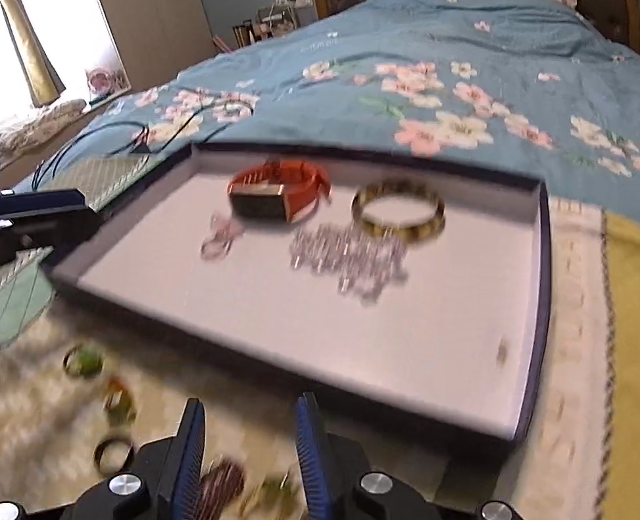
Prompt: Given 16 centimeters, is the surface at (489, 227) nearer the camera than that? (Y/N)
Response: N

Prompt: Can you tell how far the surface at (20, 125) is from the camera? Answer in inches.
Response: 66.7 inches

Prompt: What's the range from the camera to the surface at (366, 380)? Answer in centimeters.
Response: 17.4 centimeters

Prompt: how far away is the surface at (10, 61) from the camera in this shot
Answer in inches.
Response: 67.1 inches

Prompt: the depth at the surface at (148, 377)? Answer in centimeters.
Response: 18.7 centimeters

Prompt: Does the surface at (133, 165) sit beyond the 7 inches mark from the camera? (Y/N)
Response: Y

